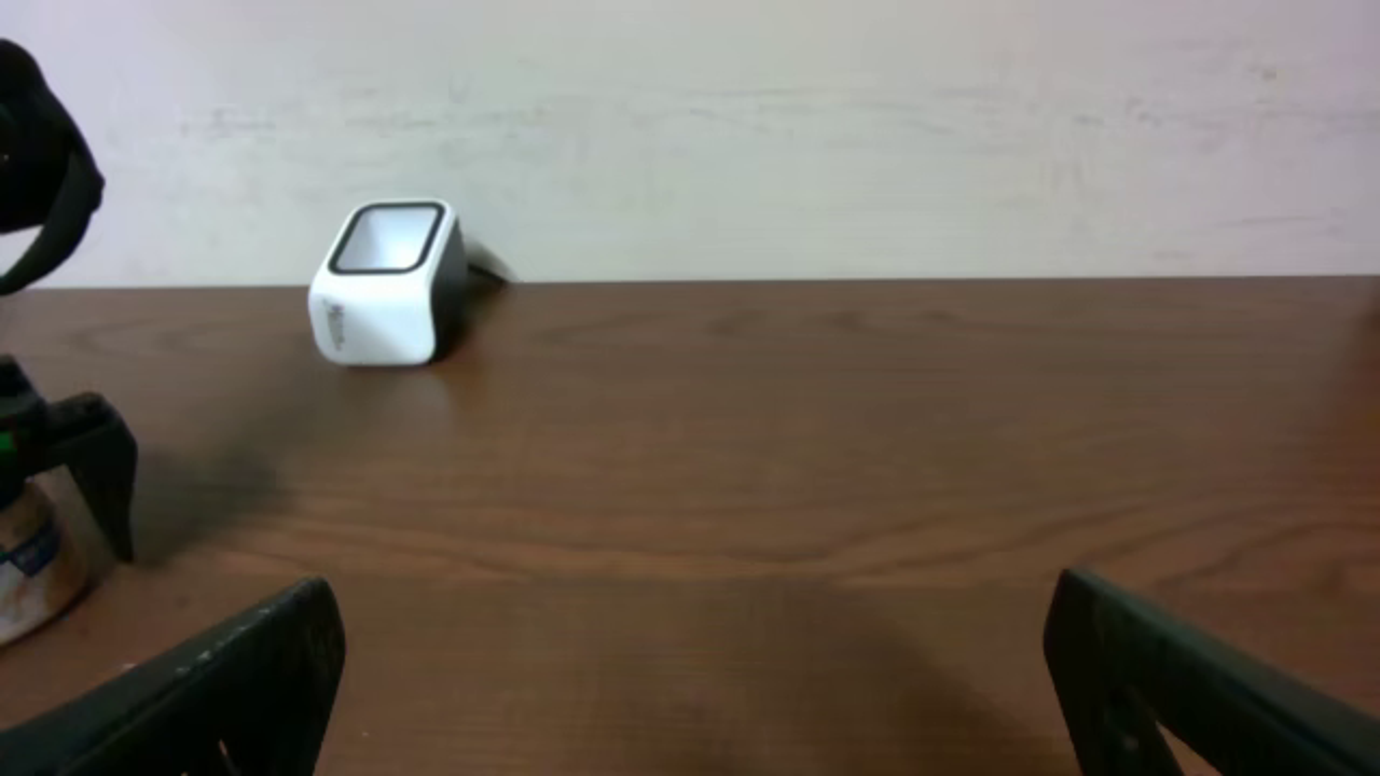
### From this vantage point, how far off is the scanner at [389, 281]? Give it in inches. Answer in a sentence.
Along the camera's viewing axis, the scanner at [389, 281] is 18.2 in out.

### gripper aperture needed for the scanner at [389, 281]? Give it in inches. Answer in a sentence.
To fit around the scanner at [389, 281], the fingers should spread 4.1 in.

